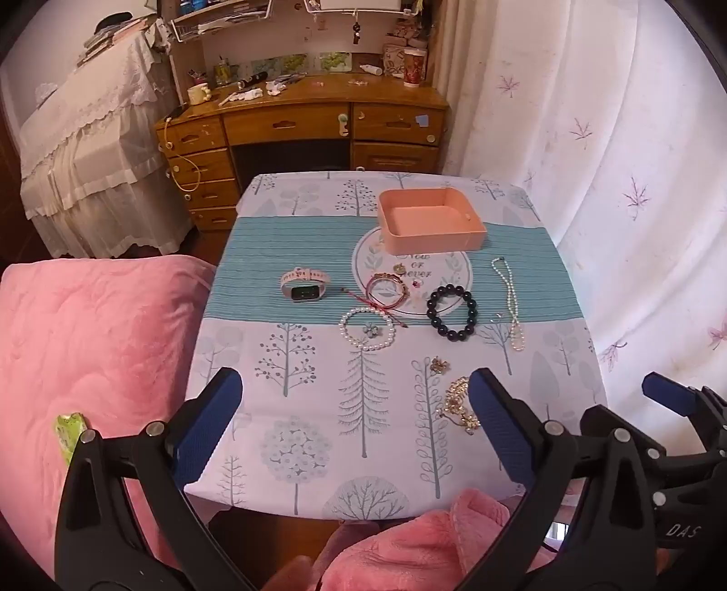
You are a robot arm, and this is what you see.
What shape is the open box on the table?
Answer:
Rectangular with rounded corners
Can you tell me whether the pink open box at x=430, y=220 or the wooden desk at x=309, y=122 is closer to the camera?
Answer:
The pink open box
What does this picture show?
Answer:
It shows gripper jaws in front of a cloth-covered table with jewellery, a watch and an open box laid out on it, in a home room.
what depth is the pink watch at x=304, y=286 at
Answer:
About 383 mm
For this image, determine the depth of the spot at x=127, y=344.
Answer:
About 467 mm
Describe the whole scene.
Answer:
A table with a tree-patterned cloth holds bracelets, a pearl-like strand, a watch, small gold-coloured ornaments and an open pink box. Behind it is a wooden desk with drawers and assorted items on top, with a pale curtain on the right and a pink plush surface on the left. Dark gripper jaws with blue pads reach in from the bottom of the view.
